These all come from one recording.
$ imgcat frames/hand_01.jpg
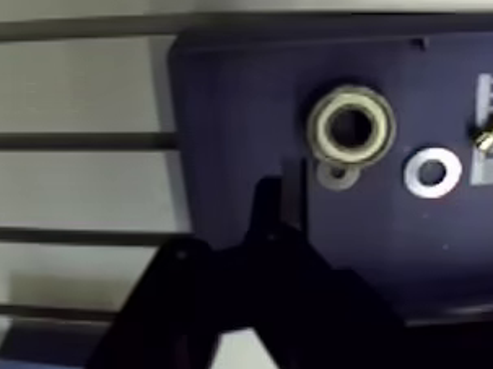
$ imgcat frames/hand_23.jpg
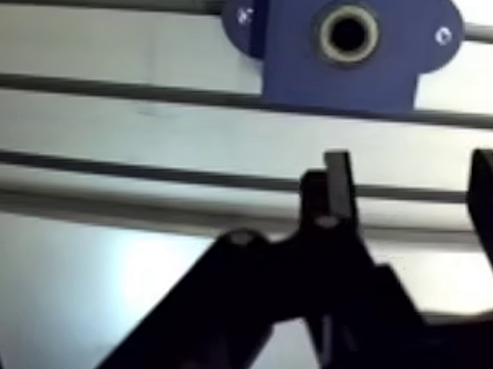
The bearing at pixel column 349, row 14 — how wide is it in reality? 0.028 m.
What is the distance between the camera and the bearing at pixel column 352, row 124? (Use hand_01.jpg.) 0.246 m.
